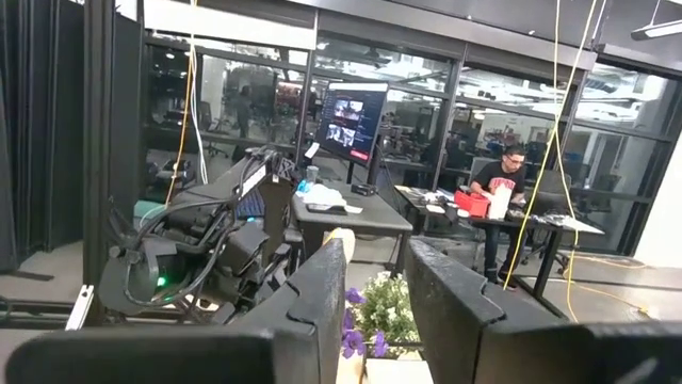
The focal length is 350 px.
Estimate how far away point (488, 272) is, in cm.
324.8
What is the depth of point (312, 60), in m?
3.35
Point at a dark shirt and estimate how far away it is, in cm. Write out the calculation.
Position in the image: (509, 180)
Opposite edges: (477, 175), (524, 177)
Apparent size = √((524 − 477)² + (177 − 175)²) = 47 px
Actual size ≈ 41.6 cm
Distance = focal length × actual size ÷ apparent size = 350 × 41.6 ÷ 47 = 309.8 cm
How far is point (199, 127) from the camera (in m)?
3.38
